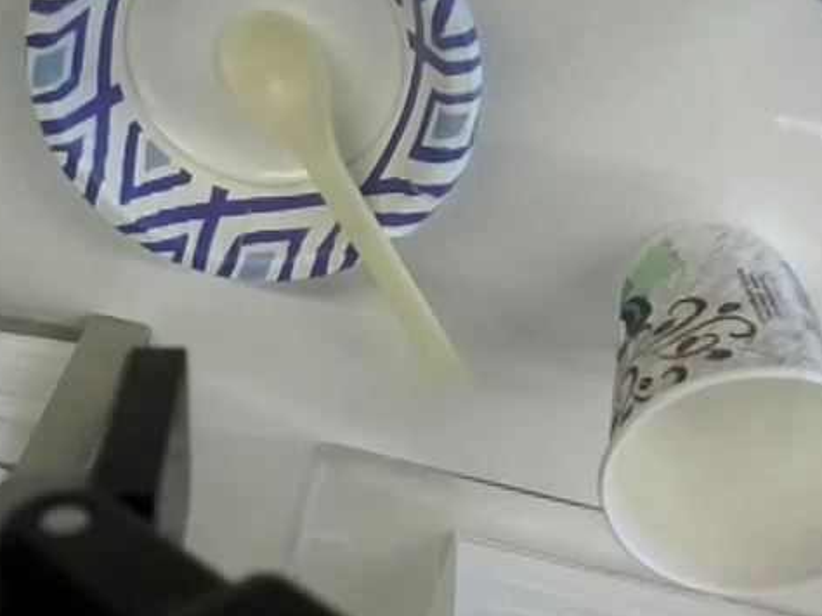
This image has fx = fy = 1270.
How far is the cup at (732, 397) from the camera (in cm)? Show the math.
Real size ≈ 12.4 cm
Edges: (721, 224), (745, 591)
Size in the image = sqrt((745 - 721)^2 + (591 - 224)^2) = 368 px
Depth = focal length * real size / size in the image = 1270 * 12.4 / 368 = 42.8 cm
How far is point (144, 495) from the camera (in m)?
0.125
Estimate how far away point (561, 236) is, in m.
0.467
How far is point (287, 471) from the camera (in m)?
0.549
